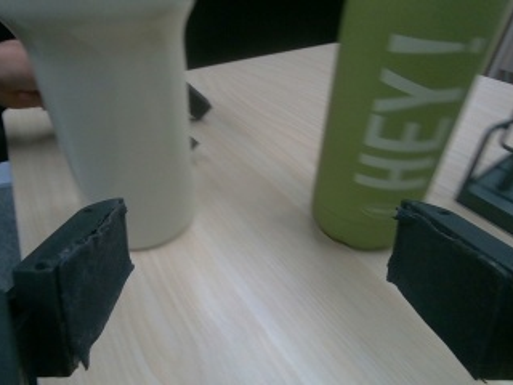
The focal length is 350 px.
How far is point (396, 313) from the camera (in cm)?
19.3
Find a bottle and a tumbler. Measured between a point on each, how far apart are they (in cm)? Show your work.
Bottle: pixel (401, 121), depth ≈ 16.9 cm
Tumbler: pixel (111, 113), depth ≈ 17.8 cm
Difference in the image plane ≈ 14.4 cm
Depth difference = 17.8 - 16.9 = 0.9 cm
Straight-line distance = sqrt(difference in the image plane^2 + depth difference^2) = sqrt(14.4^2 + 0.9^2) = 14.4 cm
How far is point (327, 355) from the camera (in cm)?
17.6
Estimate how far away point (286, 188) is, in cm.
28.8
